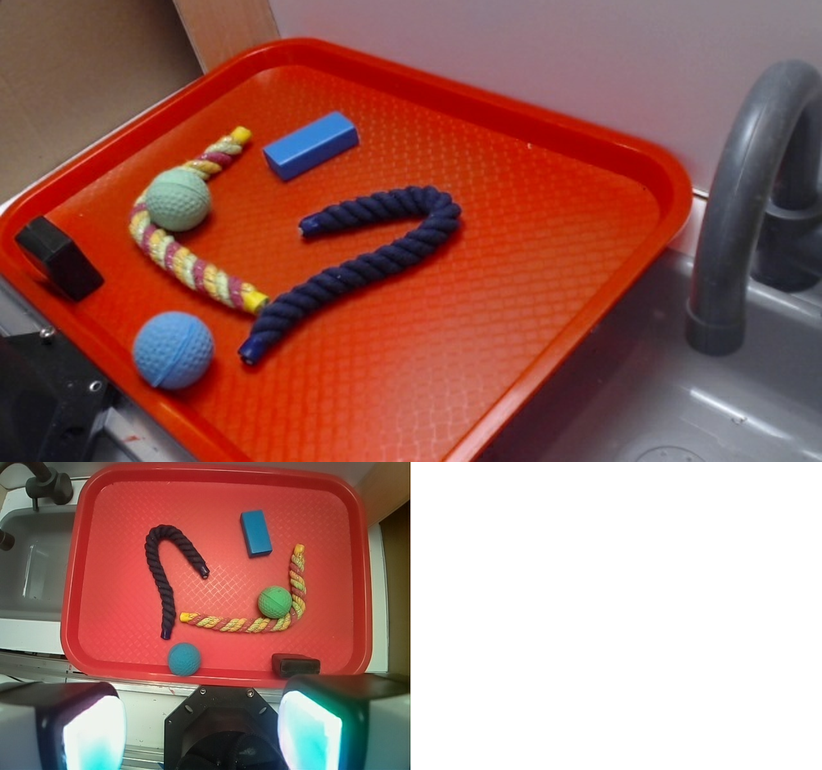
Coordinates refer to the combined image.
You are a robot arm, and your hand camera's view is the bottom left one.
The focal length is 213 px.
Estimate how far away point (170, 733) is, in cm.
26.9
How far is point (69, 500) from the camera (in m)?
0.313
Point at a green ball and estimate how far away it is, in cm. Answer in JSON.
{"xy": [275, 602], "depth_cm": 25.2}
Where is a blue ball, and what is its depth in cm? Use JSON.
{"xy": [184, 658], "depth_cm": 25.5}
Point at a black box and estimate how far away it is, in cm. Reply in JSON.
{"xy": [295, 665], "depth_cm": 24.0}
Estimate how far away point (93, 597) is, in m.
0.295
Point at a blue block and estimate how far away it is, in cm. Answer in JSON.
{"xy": [256, 532], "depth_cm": 28.5}
